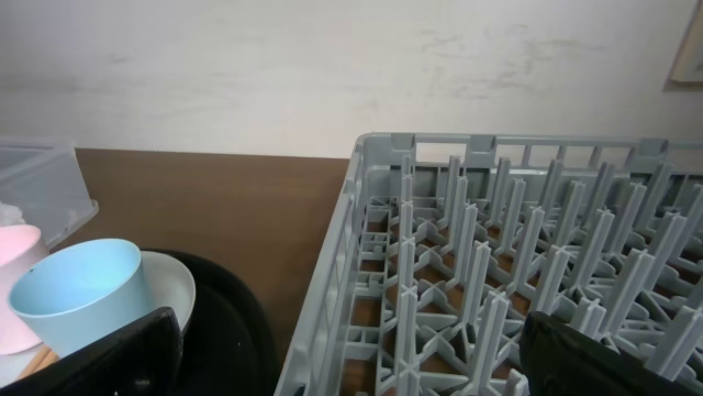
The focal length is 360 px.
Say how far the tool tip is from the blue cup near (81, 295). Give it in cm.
26.6 centimeters.
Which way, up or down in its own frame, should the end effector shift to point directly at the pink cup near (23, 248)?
Down.
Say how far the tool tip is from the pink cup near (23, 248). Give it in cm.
32.3 centimeters.
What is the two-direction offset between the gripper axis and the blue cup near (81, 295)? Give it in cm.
20.1 centimeters left, then 10.6 centimeters down.
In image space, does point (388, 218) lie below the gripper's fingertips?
No.
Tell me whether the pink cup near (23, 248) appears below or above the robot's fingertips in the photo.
Above.
